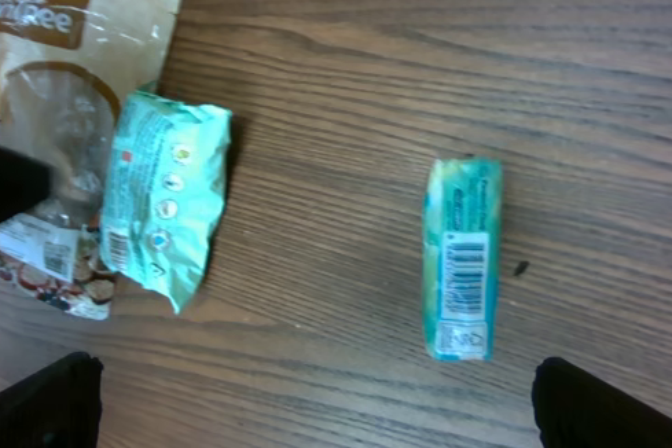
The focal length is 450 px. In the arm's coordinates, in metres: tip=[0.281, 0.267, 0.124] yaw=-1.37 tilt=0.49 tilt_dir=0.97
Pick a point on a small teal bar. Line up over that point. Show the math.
Small teal bar: pixel (462, 257)
Where the gripper would land: (423, 266)
Gap right in the picture ≈ 0.022 m
Gap up in the picture ≈ 0.014 m
Picture right, in the arm's axes = (cos(yaw), sin(yaw)) = (cos(-1.37), sin(-1.37)) = (0.199, -0.980)
Picture up, in the arm's axes = (-sin(yaw), cos(yaw)) = (0.980, 0.199)
Move = gap right × picture right + gap up × picture up = 0.022 × (0.199, -0.980) + 0.014 × (0.980, 0.199) = (0.018, -0.019) m
Goal = tip + move = (0.281, 0.267) + (0.018, -0.019) = (0.299, 0.248) m
Length of the move = √(0.018² + (-0.019)²) = 0.026 m
Lined up before the move (within 0.02 m)? 0.026 ≥ 0.02, so no
